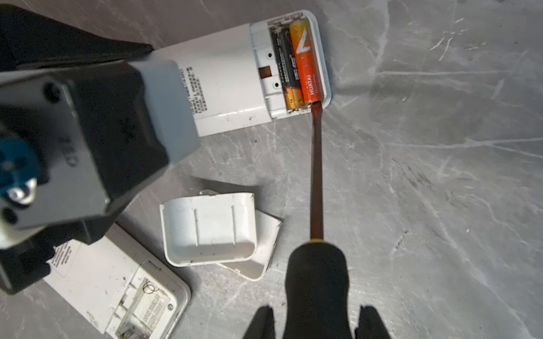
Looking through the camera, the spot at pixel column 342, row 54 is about 18.3cm away.
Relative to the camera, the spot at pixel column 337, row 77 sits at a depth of 18.5cm.
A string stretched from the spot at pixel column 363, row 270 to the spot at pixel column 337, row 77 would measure 10.9cm.
